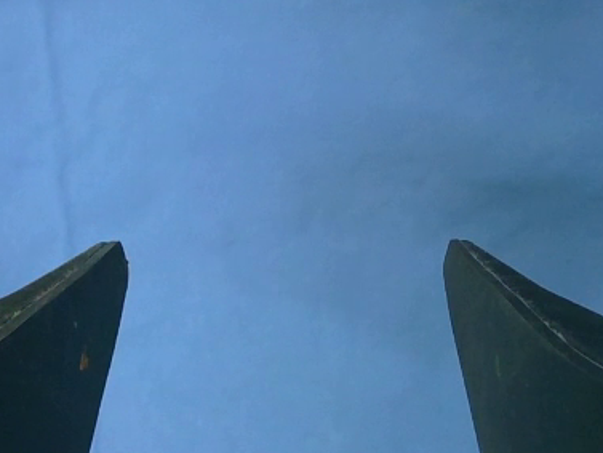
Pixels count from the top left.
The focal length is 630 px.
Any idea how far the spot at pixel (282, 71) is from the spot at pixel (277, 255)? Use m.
0.081 metres or so.
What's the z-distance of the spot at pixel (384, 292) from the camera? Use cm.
Estimated at 25.8 centimetres.
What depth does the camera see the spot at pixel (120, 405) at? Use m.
0.373 metres, roughly.
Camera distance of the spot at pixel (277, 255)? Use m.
I'd estimate 0.282 metres.
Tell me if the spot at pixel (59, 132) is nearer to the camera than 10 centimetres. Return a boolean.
false
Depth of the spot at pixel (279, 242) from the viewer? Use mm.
That's 280 millimetres.
